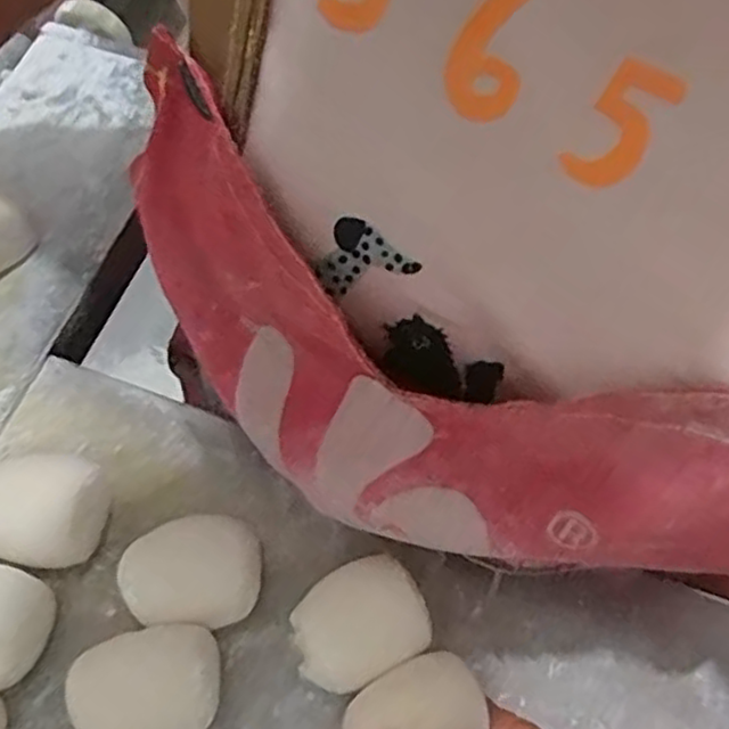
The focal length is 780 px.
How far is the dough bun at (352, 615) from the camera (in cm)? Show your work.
Opposite edges: (299, 672), (424, 598)
Actual size ~ 6.9 cm
Apparent size = sqrt((424 - 299)**2 + (672 - 598)**2) = 145 px
Depth = focal length * actual size / apparent size = 780 * 6.9 / 145 = 37.1 cm
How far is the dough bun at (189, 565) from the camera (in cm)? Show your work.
Opposite edges: (116, 570), (262, 569)
Actual size ~ 7.1 cm
Apparent size = sqrt((262 - 116)**2 + (570 - 569)**2) = 146 px
Depth = focal length * actual size / apparent size = 780 * 7.1 / 146 = 37.9 cm
